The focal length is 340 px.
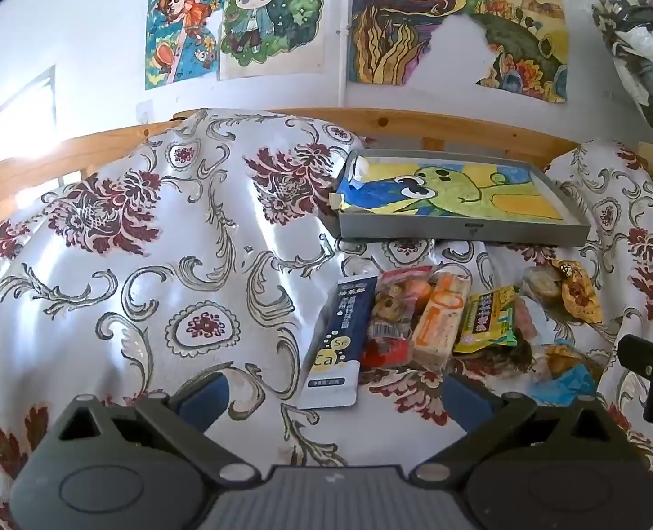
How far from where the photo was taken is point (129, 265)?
11.22 inches

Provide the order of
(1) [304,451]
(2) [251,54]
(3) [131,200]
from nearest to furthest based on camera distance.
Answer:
(1) [304,451], (3) [131,200], (2) [251,54]

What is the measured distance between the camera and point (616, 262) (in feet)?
1.073

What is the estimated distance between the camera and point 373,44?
0.623m

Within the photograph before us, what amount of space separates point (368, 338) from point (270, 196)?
25.3 centimetres

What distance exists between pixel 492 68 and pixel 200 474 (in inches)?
32.82

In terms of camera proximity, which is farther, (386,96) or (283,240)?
(386,96)

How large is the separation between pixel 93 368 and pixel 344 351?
0.195 metres

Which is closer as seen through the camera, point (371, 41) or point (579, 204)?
point (579, 204)

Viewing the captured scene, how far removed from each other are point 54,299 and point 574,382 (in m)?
0.427

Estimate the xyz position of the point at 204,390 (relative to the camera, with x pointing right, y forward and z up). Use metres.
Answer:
(-0.043, 0.104, -0.042)

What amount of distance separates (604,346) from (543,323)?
76 mm

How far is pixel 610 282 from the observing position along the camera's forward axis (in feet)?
1.067

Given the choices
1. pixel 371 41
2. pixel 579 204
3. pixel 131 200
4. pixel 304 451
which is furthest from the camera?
pixel 371 41

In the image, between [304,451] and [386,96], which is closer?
[304,451]

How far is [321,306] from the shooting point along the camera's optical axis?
0.324 metres

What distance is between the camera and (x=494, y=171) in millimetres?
553

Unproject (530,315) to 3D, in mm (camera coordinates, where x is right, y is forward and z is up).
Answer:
(215, 302, -50)

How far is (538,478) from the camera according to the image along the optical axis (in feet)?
0.148

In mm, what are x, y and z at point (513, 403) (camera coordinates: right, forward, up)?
(55, 81, -40)

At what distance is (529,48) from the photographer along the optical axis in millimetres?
544

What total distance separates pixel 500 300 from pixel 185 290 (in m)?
0.310

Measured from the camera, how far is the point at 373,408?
0.674ft
